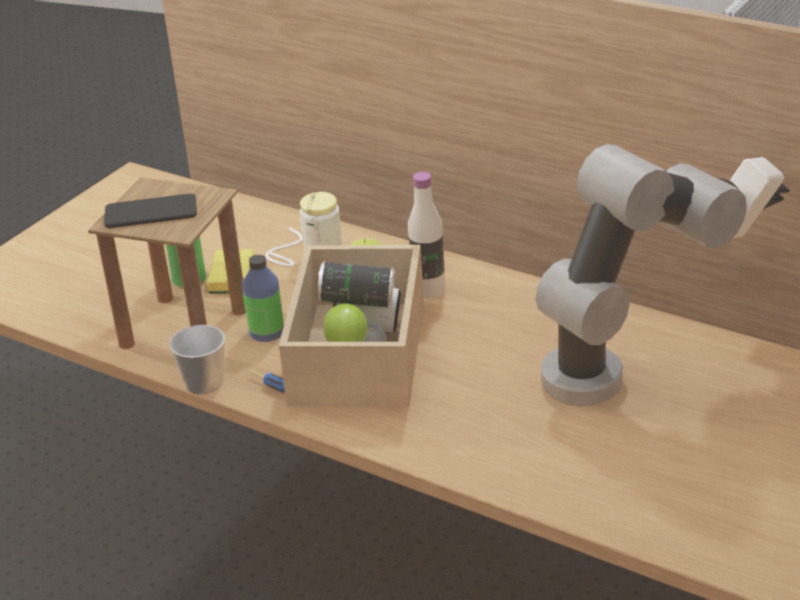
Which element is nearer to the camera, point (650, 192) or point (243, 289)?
point (650, 192)

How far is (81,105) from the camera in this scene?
4.930m

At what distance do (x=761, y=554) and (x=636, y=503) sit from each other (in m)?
0.197

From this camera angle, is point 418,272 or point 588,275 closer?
point 588,275

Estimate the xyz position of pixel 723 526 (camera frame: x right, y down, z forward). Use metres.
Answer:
(0.460, 0.322, 2.143)

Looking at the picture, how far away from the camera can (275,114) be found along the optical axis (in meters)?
3.141

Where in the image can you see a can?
(356, 284)

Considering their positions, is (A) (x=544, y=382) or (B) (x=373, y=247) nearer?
(A) (x=544, y=382)

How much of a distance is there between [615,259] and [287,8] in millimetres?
1010

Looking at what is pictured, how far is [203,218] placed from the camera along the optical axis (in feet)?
8.146

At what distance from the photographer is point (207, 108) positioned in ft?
10.645

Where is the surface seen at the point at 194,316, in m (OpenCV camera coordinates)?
(-0.342, 0.027, 2.506)

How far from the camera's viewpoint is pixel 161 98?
4.935m

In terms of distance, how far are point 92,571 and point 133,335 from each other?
0.714 meters

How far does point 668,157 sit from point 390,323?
1.912 ft

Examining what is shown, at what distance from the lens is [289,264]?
109.97 inches

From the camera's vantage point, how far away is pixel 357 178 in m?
3.103

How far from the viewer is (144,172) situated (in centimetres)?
313.8
